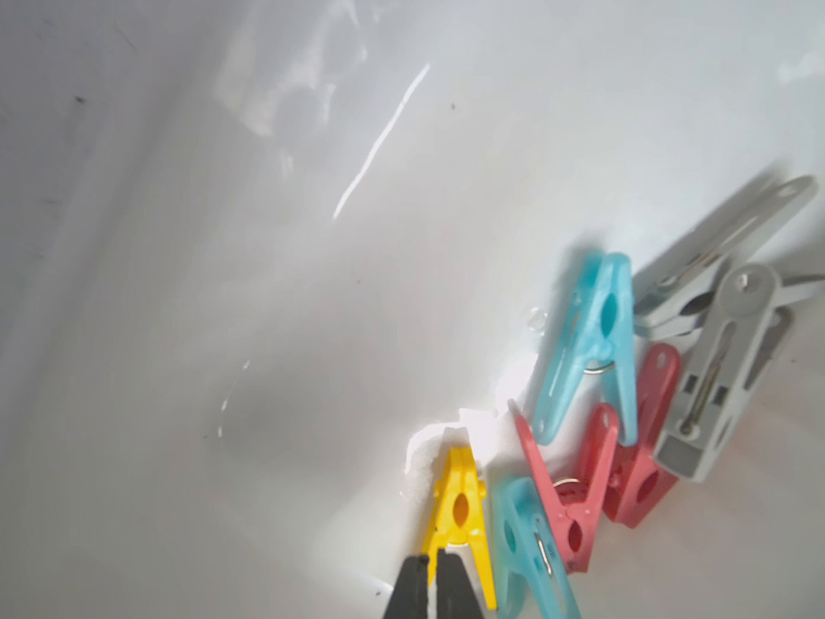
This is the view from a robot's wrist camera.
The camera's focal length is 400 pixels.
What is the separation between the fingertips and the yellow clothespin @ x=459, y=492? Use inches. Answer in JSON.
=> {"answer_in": 1.6}
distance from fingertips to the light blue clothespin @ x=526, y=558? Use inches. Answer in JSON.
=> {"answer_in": 2.2}
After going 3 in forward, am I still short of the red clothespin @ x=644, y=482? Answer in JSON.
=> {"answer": false}
